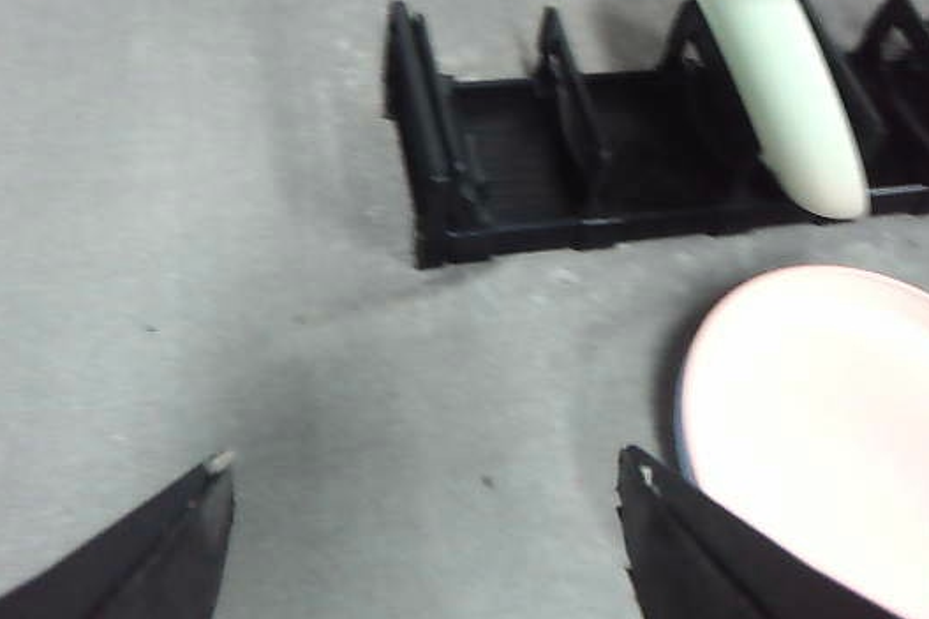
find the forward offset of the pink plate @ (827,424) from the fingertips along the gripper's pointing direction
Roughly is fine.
The pink plate @ (827,424): 10 in.
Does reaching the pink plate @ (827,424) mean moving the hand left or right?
I'm going with right.
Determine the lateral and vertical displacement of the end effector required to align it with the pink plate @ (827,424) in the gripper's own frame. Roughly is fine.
You'd move 8 in right and 5 in down.
